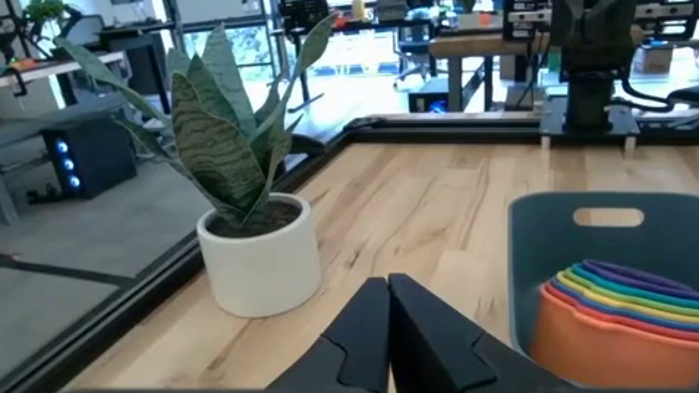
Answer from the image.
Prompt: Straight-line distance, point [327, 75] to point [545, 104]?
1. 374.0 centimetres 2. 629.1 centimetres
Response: 1

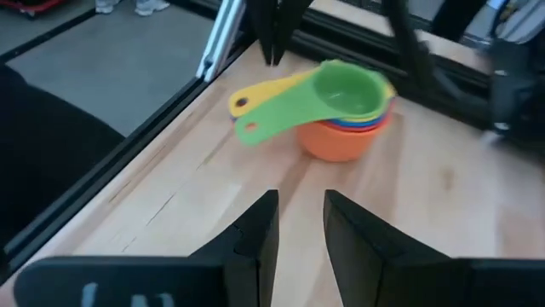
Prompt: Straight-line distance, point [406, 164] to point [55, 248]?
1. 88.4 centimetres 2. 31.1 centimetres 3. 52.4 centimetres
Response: 2

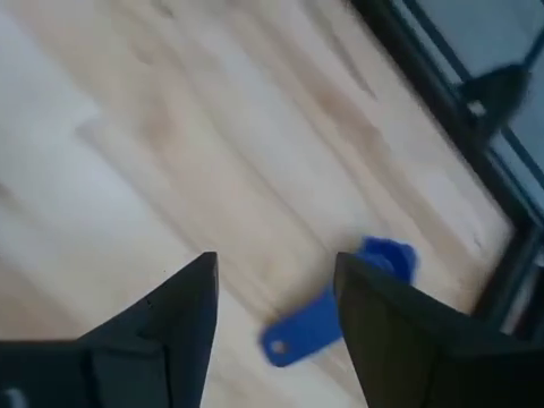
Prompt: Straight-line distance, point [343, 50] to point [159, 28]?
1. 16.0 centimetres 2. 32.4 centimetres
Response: 1

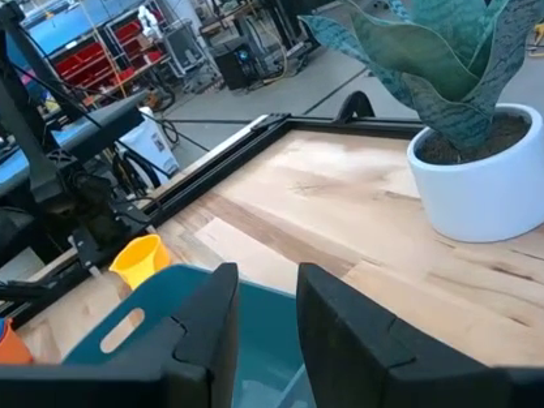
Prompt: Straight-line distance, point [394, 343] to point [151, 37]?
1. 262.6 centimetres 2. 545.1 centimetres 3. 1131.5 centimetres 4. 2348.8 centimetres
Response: 2

